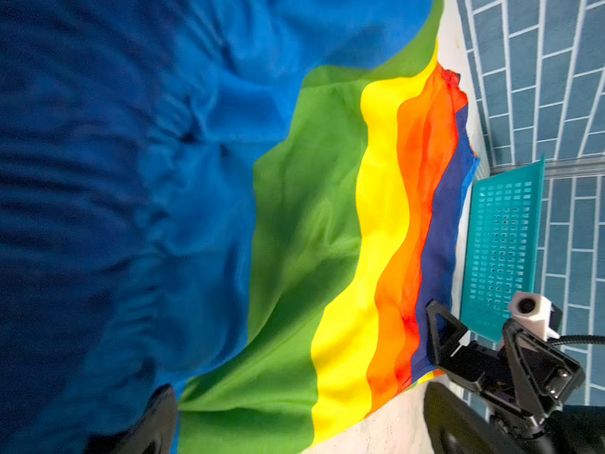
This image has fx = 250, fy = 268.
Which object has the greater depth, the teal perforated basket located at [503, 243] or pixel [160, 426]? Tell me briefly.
That would be the teal perforated basket located at [503, 243].
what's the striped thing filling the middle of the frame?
It's a piece of rainbow-striped fabric.
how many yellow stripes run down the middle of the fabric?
Just one
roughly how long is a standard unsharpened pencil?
About 19 cm
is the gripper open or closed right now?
It's open, with the two dark fingers spread well apart.
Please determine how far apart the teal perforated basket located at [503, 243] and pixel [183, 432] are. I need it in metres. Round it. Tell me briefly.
Approximately 0.57 metres.
